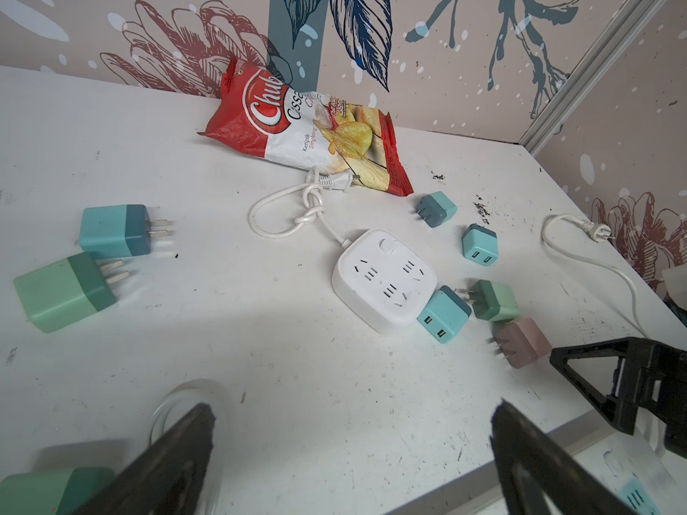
Is the red crinkled snack bag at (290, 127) on the gripper's right or left side? Left.
For the white power strip at (385, 280), what's the left/right correction for the gripper (meters)? Right by 0.039 m.
If the hand keeps moving straight where it points, how far until the fingertips are level with the red crinkled snack bag (meters)? ~0.339 m.
Ignoring left-right and up-down, how far ahead of the fingers along the approach axis is the white power strip at (385, 280) (meters)? ~0.194 m.
